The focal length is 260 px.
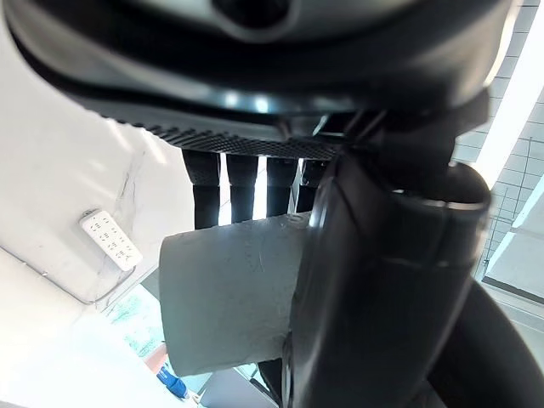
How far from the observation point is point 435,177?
52mm

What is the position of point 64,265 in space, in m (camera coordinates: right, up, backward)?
(-0.595, -0.140, -0.699)

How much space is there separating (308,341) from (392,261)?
3.5cm

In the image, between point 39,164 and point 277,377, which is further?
point 39,164

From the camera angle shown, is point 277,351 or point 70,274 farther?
point 70,274

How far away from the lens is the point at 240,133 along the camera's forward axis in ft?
0.21

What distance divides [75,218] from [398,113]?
0.85 metres

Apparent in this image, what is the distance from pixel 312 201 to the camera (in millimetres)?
142

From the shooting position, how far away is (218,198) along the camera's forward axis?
14.3 centimetres

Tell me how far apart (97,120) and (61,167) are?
14.2cm

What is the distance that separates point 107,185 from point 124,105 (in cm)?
80.3

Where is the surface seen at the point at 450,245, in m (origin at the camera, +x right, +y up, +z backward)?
(0.031, -0.006, -0.049)

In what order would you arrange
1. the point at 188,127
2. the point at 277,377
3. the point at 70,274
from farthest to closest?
the point at 70,274 > the point at 277,377 > the point at 188,127

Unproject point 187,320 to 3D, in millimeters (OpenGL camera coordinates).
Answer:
(-39, -43, -104)

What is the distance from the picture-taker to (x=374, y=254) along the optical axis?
0.05 meters

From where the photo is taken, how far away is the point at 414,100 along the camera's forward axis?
5.1 cm

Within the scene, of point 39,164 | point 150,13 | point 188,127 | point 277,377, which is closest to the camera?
point 150,13

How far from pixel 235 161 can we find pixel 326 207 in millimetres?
71

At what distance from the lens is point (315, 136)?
2.55 inches

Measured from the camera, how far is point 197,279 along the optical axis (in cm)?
11.1

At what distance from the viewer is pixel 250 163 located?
0.12m

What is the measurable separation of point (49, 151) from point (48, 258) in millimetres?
276

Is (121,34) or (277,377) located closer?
(121,34)
